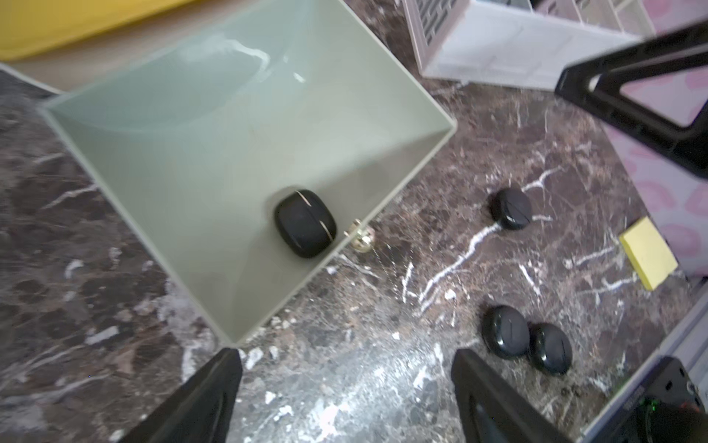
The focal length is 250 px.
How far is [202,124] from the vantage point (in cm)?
21.4

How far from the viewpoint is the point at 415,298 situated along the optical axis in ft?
0.82

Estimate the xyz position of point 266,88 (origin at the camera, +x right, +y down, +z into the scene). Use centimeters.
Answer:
(-7.5, -11.7, 23.4)

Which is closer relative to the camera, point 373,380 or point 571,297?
point 373,380

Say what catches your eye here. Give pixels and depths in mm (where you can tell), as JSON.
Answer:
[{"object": "pulled-out grey-green drawer", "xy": [173, 173]}, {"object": "single loose case", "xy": [510, 209], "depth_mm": 286}, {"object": "knob", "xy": [362, 237]}]

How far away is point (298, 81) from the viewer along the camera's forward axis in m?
0.24

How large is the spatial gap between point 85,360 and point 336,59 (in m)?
0.28

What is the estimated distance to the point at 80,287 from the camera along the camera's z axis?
179 mm

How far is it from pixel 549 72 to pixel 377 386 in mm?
444

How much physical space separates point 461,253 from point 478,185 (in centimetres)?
8.8

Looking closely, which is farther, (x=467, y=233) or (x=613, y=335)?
(x=613, y=335)

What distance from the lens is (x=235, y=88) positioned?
21.9 cm

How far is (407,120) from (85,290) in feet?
0.91

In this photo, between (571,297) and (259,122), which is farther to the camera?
(571,297)

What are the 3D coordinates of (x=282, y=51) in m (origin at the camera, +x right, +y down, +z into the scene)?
(-0.058, -0.144, 0.226)

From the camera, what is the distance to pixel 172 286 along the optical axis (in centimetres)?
19.4

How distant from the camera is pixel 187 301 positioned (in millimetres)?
195

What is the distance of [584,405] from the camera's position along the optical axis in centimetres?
27.4
